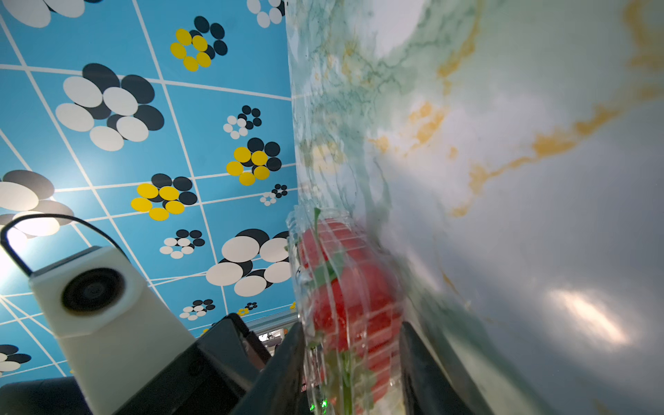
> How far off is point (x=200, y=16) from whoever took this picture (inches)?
11.8 inches.
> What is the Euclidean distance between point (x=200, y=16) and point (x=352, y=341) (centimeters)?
39.7 centimeters.
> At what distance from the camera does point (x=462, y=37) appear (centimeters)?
6.0 centimeters.
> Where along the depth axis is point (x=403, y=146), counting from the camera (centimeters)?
9.0 centimeters.
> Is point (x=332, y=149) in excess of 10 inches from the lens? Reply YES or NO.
NO.
